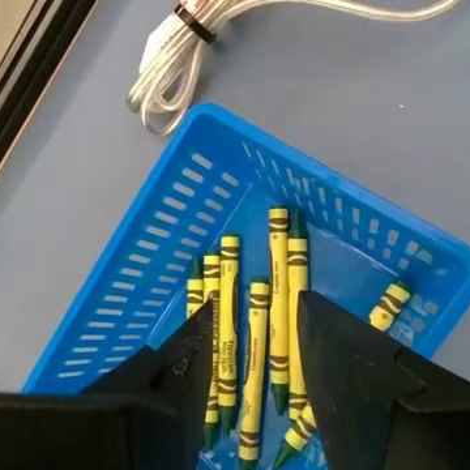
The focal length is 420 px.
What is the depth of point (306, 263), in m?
0.183
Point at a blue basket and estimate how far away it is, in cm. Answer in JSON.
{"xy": [230, 171], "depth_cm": 18.7}
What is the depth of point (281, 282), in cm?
18.4
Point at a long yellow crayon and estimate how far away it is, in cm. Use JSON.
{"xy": [297, 243], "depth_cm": 18.2}
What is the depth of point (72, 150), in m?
0.252
